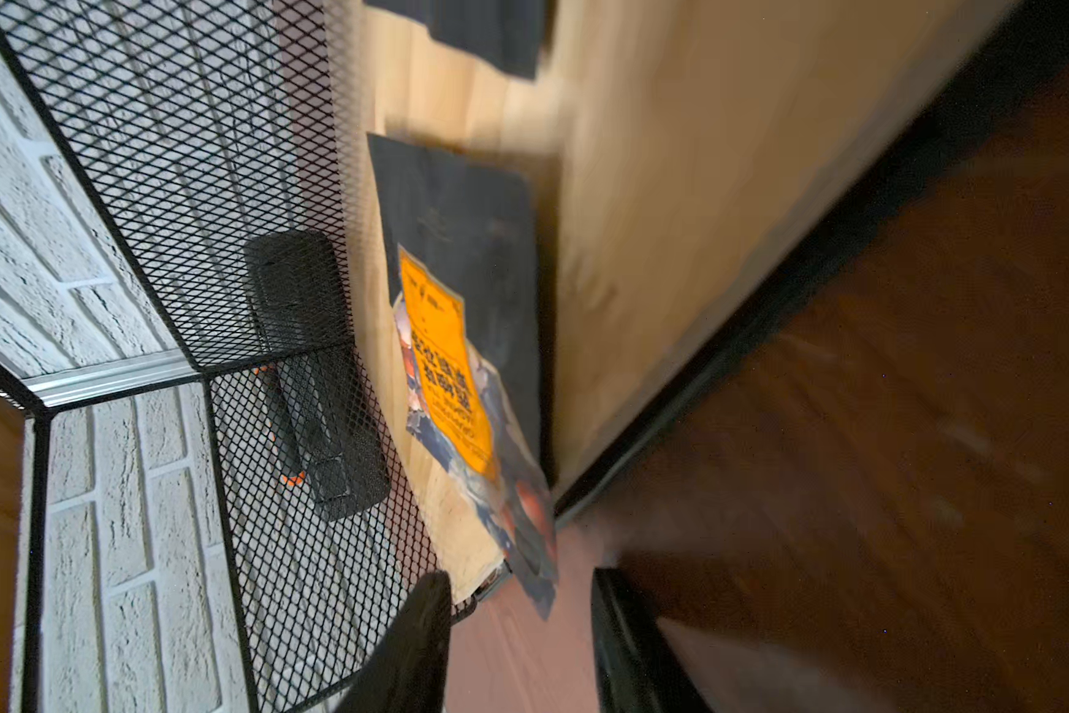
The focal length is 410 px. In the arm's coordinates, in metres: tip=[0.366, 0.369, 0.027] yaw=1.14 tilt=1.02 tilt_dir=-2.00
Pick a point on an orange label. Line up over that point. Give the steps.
Orange label: at (458, 356)
Where the gripper would land: (584, 567)
Error right in the image ≈ -0.033 m
Error up in the image ≈ 0.044 m
Image right, in the arm's axes = (cos(yaw), sin(yaw)) = (cos(1.14), sin(1.14)) = (0.418, 0.909)
Image up, in the arm's axes = (-sin(yaw), cos(yaw)) = (-0.909, 0.418)
Move = error right · image right + error up · image up = -0.033 · (0.418, 0.909) + 0.044 · (-0.909, 0.418) = (-0.054, -0.012) m
New position = tip + move = (0.366, 0.369) + (-0.054, -0.012) = (0.312, 0.357) m
Length of the move = √((-0.054)² + (-0.012)²) = 0.055 m
Lined up before the move (within 0.02 m)? 0.055 ≥ 0.02, so no
